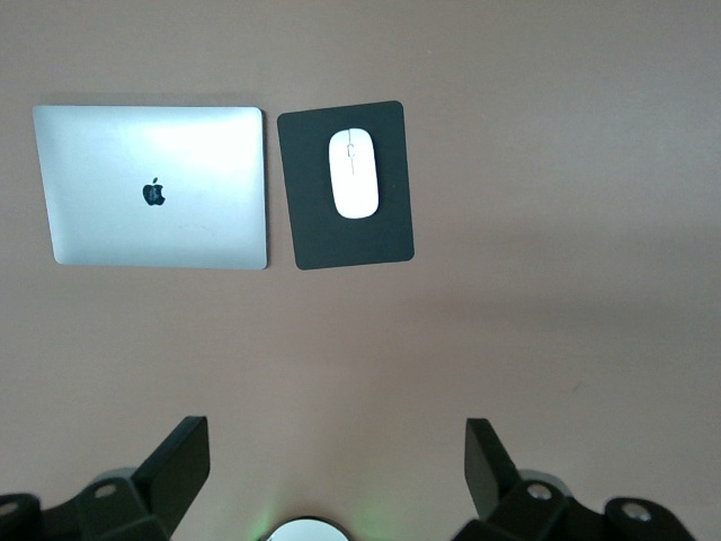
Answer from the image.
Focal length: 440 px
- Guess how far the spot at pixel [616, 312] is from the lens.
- 23.8 in
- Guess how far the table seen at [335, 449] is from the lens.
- 26.2 in
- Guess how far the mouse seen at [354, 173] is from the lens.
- 22.0 in
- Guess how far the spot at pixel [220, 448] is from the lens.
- 26.4 in
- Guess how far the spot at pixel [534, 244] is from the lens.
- 23.1 in
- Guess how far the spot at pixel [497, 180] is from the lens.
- 22.5 in
